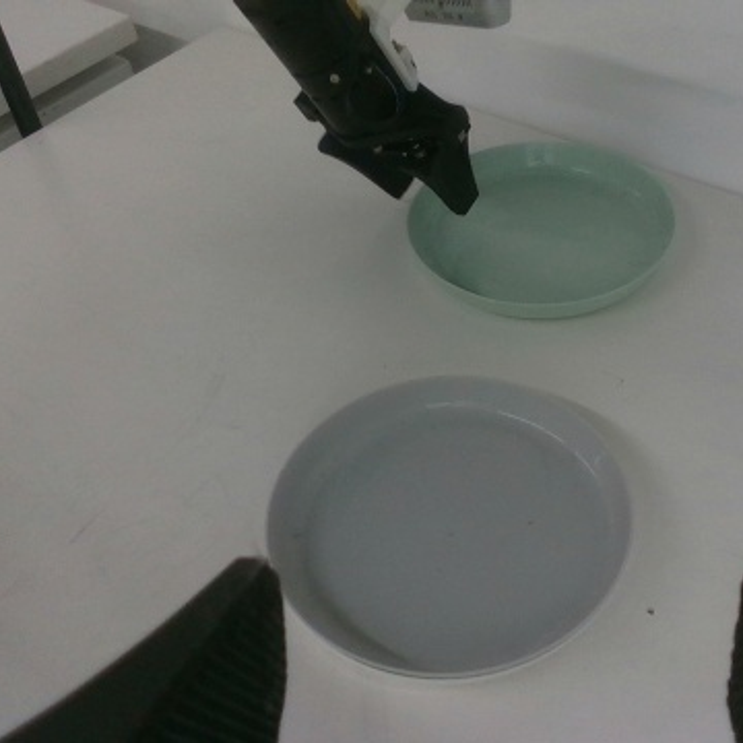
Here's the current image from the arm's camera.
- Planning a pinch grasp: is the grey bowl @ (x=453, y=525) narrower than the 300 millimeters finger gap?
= yes
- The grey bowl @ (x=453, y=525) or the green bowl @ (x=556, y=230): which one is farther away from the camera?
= green bowl
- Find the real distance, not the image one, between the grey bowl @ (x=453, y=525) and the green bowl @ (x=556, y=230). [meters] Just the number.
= 0.244
